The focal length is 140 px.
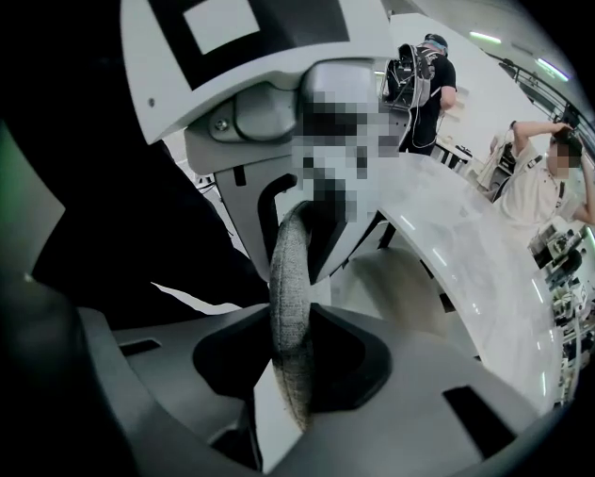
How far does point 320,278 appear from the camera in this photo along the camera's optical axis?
5.01 inches

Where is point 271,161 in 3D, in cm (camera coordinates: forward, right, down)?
(9.1, -1.8, -5.3)

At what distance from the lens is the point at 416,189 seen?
25.9 centimetres

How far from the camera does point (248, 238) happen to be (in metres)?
0.109

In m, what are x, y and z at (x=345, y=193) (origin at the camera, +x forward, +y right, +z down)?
(0.102, 0.036, -0.034)

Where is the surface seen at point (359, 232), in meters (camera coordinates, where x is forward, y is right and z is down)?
(0.113, 0.051, -0.005)

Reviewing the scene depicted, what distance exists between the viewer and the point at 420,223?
19.4 centimetres

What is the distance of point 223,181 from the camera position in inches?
3.68

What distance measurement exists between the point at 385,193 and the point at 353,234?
0.195 m

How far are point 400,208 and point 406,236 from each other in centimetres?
6.2

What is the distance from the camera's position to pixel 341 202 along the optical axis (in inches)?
4.12

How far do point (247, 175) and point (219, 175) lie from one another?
2.2 centimetres

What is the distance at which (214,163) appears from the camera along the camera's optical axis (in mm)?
91

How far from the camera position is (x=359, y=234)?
0.113 metres

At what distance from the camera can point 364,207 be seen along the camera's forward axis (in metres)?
0.106

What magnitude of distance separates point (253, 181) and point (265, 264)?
68 millimetres
